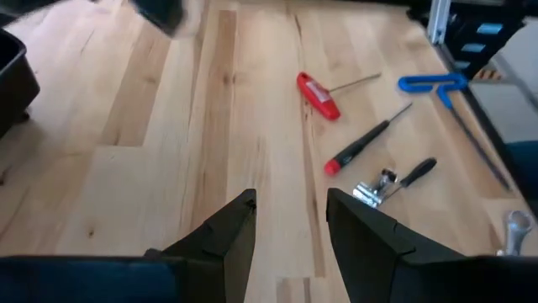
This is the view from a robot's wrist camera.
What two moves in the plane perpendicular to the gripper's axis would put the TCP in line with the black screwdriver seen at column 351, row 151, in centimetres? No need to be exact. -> right by 7 cm, down by 4 cm
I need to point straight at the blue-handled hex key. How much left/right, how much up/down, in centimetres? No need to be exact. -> right by 19 cm, up by 2 cm
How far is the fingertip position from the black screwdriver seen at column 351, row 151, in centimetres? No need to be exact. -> 19 cm
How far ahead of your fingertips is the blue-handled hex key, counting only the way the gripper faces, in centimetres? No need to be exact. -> 29 cm
